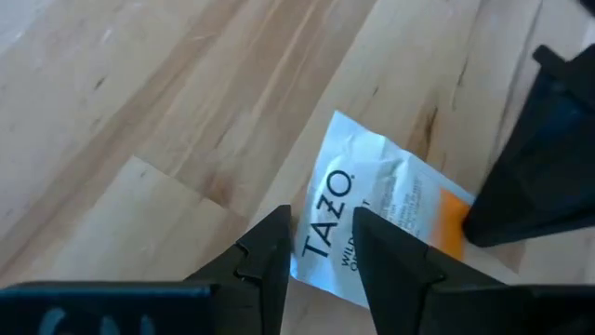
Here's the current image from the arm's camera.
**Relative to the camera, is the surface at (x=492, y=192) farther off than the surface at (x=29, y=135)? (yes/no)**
yes

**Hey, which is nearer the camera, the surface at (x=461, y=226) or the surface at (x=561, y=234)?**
the surface at (x=461, y=226)

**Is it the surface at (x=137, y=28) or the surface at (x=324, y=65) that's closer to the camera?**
the surface at (x=137, y=28)

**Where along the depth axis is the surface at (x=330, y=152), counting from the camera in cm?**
11.7 centimeters

